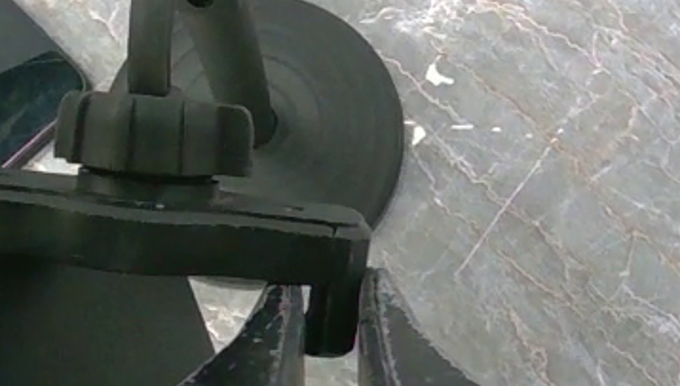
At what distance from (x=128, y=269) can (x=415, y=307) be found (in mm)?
187

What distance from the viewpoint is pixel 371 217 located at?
0.993 feet

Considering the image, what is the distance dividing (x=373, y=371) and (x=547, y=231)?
0.224 m

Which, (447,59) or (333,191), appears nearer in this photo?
(333,191)

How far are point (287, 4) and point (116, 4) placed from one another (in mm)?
69

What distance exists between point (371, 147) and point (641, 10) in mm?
125

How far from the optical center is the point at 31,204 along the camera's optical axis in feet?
0.416

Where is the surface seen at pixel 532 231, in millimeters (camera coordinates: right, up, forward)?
(72, -14, 307)

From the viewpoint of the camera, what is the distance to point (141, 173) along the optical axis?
135 mm

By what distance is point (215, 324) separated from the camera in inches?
11.70

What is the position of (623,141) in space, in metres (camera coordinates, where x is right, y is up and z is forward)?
(0.110, 0.020, 0.316)

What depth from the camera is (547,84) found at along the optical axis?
32.1cm

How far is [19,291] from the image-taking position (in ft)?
0.453

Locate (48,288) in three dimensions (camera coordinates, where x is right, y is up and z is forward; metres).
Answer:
(-0.050, -0.016, 0.142)

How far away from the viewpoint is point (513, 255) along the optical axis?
1.001 feet

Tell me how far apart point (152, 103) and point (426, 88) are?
19.6cm

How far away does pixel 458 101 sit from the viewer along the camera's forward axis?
1.046 feet

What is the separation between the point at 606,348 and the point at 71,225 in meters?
0.227

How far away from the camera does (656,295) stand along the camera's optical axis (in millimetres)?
303
